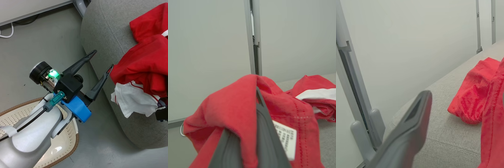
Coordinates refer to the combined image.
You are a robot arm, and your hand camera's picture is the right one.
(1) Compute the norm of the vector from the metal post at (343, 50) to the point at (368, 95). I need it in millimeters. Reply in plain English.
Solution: The 3D distance between the metal post at (343, 50) and the point at (368, 95) comes to 178 mm.
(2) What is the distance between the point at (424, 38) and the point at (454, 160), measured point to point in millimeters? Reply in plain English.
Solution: As the crow flies, the point at (424, 38) to the point at (454, 160) is 707 mm.
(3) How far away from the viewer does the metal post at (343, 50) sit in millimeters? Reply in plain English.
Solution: From where the picture was taken, the metal post at (343, 50) is about 662 mm away.
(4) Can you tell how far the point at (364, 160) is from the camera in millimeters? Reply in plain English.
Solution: The point at (364, 160) is at a depth of 759 mm.
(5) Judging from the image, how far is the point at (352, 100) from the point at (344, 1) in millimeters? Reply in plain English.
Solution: The estimated distance from the point at (344, 1) to the point at (352, 100) is 312 mm.
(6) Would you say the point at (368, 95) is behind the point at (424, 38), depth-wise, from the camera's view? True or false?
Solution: False
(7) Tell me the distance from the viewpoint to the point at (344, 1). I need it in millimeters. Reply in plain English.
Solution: The distance between the lens and the point at (344, 1) is 636 mm.
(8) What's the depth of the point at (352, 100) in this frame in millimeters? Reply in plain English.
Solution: The photo places the point at (352, 100) at a depth of 702 mm.
